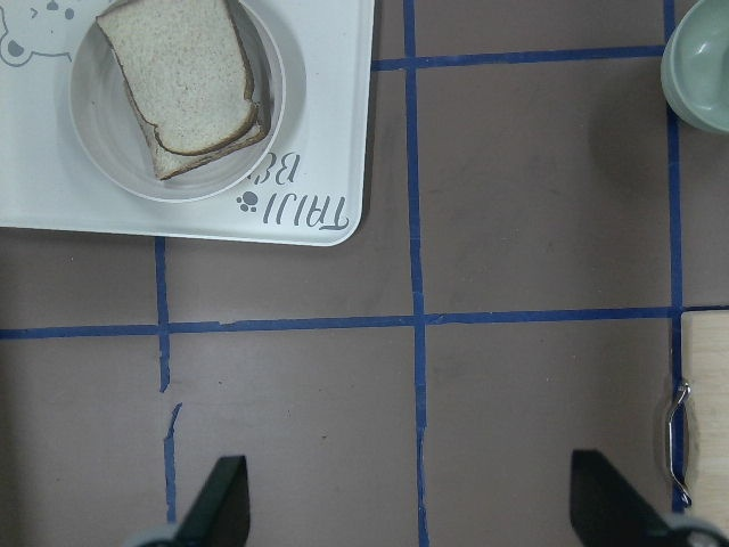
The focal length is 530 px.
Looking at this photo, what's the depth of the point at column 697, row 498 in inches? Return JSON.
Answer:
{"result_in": 18.8}
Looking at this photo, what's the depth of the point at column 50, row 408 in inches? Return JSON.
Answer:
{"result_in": 20.3}
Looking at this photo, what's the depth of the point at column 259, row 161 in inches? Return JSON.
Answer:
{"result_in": 19.2}
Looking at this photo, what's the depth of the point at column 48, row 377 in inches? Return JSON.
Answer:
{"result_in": 20.2}
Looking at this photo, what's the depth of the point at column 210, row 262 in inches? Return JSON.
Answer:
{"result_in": 19.9}
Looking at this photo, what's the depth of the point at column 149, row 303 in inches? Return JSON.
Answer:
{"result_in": 20.0}
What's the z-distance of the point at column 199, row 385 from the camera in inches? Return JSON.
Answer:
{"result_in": 20.0}
